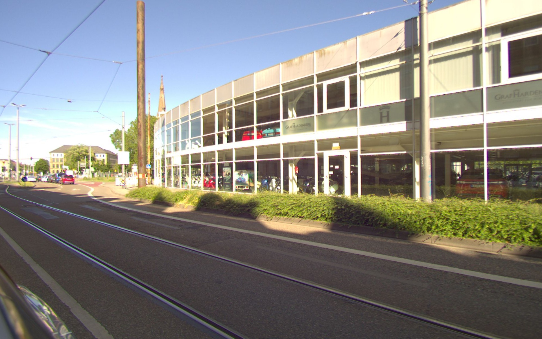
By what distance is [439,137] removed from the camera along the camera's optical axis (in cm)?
1110

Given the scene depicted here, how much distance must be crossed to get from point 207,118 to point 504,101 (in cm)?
1987

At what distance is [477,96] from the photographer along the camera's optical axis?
9434 millimetres

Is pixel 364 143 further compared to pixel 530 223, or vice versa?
pixel 364 143

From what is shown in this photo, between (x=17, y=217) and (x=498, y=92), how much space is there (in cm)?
1645

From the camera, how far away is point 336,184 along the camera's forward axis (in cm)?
1531

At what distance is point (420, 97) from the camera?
34.7 feet

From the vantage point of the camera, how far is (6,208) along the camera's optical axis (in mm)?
12450

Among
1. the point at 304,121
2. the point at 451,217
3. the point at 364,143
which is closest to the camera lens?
the point at 451,217

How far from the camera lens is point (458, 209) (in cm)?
591

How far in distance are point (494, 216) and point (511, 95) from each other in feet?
18.8

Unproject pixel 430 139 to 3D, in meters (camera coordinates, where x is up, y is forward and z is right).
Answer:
(1.00, 9.98, 5.79)

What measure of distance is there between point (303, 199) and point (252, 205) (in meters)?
2.00

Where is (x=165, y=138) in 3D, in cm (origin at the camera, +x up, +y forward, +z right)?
(287, 2734, -985)

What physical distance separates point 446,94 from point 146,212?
11.6 m

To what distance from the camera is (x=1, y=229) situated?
24.3 feet

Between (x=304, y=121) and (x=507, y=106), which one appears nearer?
(x=507, y=106)

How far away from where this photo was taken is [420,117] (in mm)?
10535

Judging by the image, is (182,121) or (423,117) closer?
(423,117)

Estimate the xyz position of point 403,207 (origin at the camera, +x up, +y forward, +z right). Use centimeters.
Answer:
(-88, 653, 317)

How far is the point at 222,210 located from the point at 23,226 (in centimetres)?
573

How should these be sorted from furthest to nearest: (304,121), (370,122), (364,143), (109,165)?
(109,165)
(304,121)
(364,143)
(370,122)

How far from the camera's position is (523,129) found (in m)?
9.53
